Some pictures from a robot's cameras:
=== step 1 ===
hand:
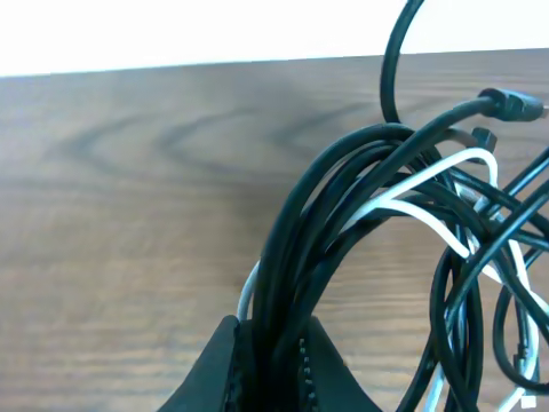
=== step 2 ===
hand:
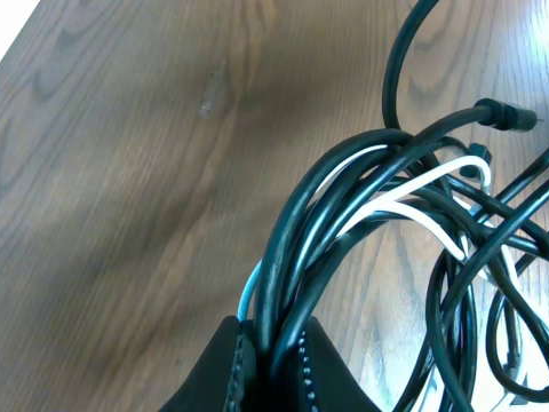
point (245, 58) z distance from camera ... 18 in
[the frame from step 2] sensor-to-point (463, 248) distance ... 5 in
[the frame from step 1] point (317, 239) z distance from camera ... 4 in
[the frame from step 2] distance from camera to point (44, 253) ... 15 in
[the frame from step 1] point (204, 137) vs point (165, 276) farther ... Point (204, 137)
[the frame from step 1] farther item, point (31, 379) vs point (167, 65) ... Point (167, 65)
